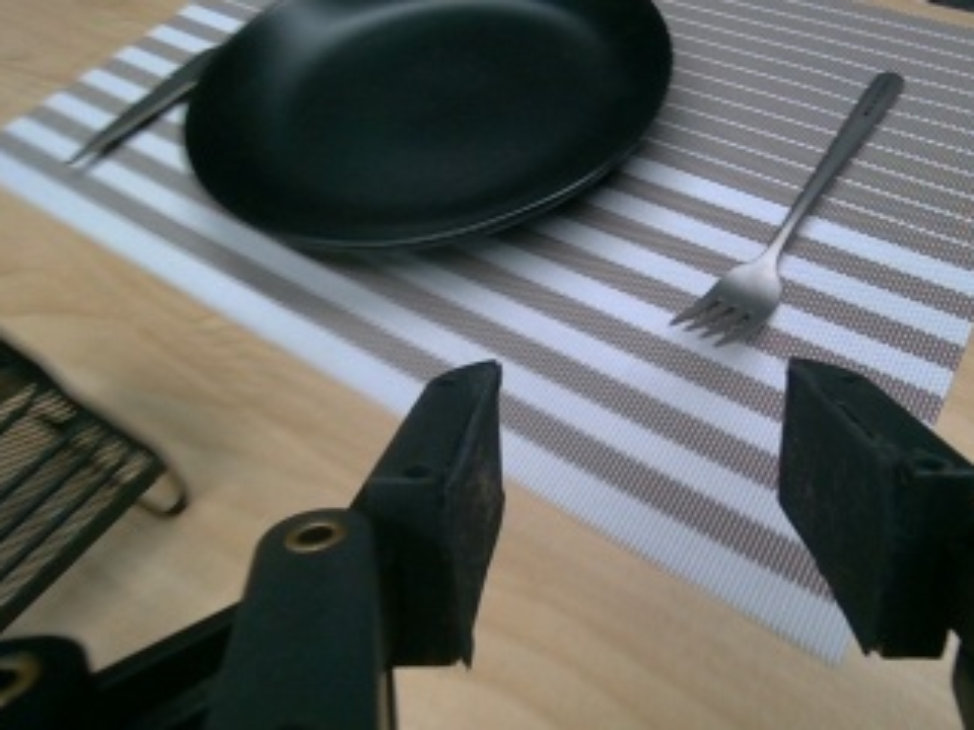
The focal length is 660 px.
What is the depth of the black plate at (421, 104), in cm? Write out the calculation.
True size: about 19.7 cm
Edge pixels: (187, 124), (649, 124)
Apparent size = 649 - 187 = 462 px
Distance from the camera = focal length * true size / apparent size = 660 * 19.7 / 462 = 28.1 cm
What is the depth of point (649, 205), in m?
0.27
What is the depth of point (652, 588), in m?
0.19
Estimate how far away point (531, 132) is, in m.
0.29
